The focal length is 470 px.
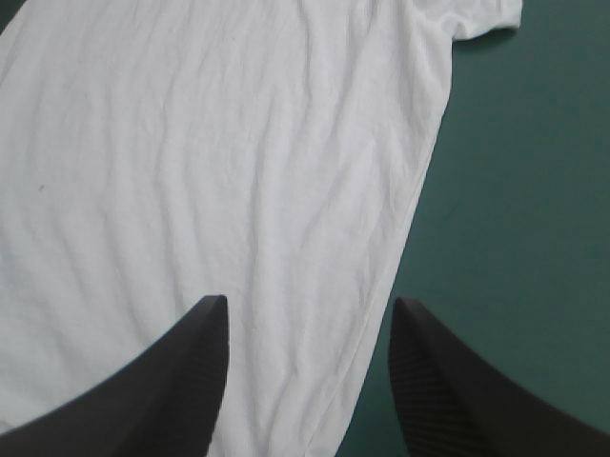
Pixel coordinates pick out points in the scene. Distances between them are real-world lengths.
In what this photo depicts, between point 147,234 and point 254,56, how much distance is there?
177 mm

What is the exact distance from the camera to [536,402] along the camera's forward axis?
75 millimetres

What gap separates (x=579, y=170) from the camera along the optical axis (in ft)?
1.101

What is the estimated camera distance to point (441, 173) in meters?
0.350

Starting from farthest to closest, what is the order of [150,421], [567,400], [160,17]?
[160,17] > [567,400] > [150,421]

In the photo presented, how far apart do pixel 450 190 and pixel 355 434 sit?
0.178 metres

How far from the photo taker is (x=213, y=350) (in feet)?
0.346

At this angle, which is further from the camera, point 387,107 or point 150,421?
point 387,107

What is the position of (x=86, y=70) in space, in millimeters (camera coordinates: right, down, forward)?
(-198, -123, 432)

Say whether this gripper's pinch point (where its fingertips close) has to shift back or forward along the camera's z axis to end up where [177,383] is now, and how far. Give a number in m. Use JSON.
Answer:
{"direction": "back", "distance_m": 0.042}

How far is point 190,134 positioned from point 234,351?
0.597 ft

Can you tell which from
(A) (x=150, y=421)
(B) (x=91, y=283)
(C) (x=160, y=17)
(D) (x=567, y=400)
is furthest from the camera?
(C) (x=160, y=17)

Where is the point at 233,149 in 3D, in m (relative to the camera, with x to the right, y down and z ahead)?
(-0.057, -0.046, 0.382)

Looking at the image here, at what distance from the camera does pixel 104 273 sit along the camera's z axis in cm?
35.7

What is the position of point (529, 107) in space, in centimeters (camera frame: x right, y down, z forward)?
(17.1, -7.5, 36.0)

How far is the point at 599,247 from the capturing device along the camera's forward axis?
12.39 inches

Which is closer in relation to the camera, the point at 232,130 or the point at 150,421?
the point at 150,421

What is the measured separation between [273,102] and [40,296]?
9.21 inches

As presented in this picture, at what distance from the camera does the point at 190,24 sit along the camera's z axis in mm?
433

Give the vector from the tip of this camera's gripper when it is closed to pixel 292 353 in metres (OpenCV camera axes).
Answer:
(-0.009, 0.066, 0.192)

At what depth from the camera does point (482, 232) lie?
0.329 m

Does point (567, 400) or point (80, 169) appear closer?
point (567, 400)

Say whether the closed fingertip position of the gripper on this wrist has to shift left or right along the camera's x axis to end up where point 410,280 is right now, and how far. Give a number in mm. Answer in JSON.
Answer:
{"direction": "right", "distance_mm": 72}

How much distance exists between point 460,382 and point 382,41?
0.363m

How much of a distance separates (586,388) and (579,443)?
27.1 cm

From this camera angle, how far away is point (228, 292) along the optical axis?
13.18 inches

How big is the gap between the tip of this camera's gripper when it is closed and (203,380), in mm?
33
